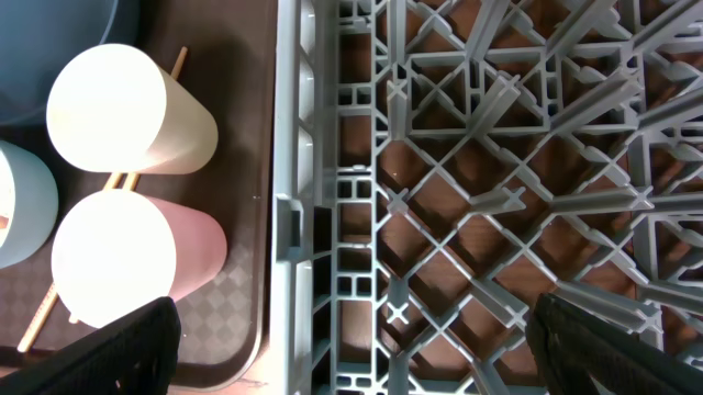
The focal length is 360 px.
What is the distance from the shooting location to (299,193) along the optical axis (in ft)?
0.61

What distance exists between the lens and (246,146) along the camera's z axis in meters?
0.28

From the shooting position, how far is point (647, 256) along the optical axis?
222mm

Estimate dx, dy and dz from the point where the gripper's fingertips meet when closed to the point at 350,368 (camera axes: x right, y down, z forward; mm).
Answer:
(2, 85, 153)

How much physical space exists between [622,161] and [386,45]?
179mm

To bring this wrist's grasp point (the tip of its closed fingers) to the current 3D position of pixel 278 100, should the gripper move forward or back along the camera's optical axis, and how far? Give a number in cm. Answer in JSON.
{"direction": "forward", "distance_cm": 7.9}

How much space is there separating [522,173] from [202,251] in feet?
0.71

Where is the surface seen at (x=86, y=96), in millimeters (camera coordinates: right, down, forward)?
(-152, -58, 205)

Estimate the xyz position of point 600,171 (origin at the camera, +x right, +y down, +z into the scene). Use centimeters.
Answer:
(16.5, -1.6, 23.2)

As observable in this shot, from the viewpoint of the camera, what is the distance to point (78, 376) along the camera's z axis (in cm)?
6.2

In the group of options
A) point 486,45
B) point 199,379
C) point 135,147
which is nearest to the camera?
point 135,147

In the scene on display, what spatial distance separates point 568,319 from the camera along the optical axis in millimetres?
80

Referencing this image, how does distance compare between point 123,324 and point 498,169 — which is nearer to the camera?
point 123,324

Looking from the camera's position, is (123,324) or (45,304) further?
(45,304)

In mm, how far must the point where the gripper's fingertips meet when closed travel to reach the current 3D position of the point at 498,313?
110

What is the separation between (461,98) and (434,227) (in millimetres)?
94

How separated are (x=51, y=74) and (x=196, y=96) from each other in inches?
5.40

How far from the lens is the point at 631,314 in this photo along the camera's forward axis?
0.16 metres

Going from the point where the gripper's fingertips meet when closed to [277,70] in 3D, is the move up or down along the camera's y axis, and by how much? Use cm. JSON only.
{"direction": "up", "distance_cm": 9.7}

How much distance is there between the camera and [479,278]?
242 millimetres

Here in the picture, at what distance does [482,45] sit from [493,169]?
8.3 cm

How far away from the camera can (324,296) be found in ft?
0.80

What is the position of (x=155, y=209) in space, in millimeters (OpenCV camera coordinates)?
(-105, 7, 193)

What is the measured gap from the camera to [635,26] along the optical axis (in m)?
0.23

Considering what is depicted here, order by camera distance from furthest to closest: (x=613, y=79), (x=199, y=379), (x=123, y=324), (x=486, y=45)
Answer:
(x=199, y=379)
(x=486, y=45)
(x=613, y=79)
(x=123, y=324)

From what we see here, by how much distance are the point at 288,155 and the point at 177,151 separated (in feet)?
0.33

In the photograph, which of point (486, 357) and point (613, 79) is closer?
point (613, 79)
